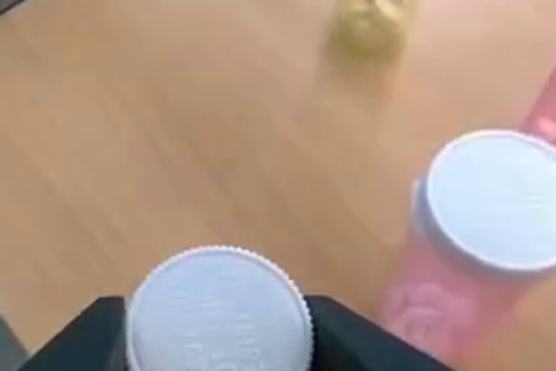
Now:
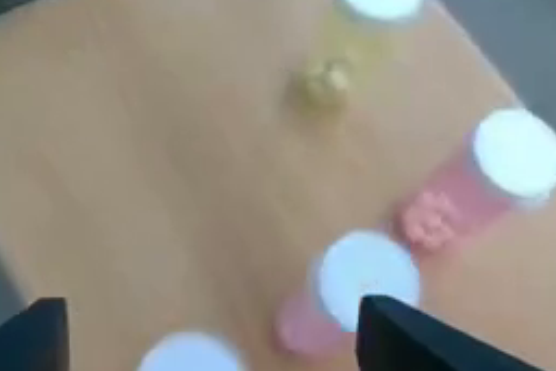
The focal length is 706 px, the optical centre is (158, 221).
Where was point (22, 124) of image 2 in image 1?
[6, 145]
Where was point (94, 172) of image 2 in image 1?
[102, 182]
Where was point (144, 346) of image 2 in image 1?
out of view
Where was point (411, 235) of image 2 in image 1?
hidden
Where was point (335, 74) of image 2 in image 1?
[382, 3]
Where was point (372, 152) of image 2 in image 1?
[453, 93]
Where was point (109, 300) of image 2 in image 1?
hidden
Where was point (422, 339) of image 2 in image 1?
on the gripper
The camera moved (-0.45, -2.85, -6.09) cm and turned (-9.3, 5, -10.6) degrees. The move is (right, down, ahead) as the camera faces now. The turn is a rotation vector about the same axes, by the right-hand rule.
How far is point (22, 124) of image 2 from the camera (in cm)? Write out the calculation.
Match in image 1: (6, 145)
Lens distortion: small
Without the rotation = (6, 145) rotated by (9.3, -5, 10.6) degrees = (-38, -11)
Shift in y = -11 - 124 = -135 px
Pixels from centre = -11 - 221 = -232 px
Depth = (focal length * move down - pixels from centre * move ahead) / shift = (706 * (-2.85) - (-232) * (-6.09)) / (-135) = (-2012.1 - 1412.88) / (-135) = -3424.98 / (-135) = 25.4 cm
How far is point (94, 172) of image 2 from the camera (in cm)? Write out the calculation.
Match in image 1: (102, 182)
Lens distortion: small
Without the rotation = (102, 182) rotated by (9.3, -5, 10.6) degrees = (57, 49)
Shift in y = 49 - 172 = -123 px
Pixels from centre = 49 - 221 = -172 px
Depth = (focal length * move down - pixels from centre * move ahead) / shift = (706 * (-2.85) - (-172) * (-6.09)) / (-123) = (-2012.1 - 1047.48) / (-123) = -3059.58 / (-123) = 24.9 cm
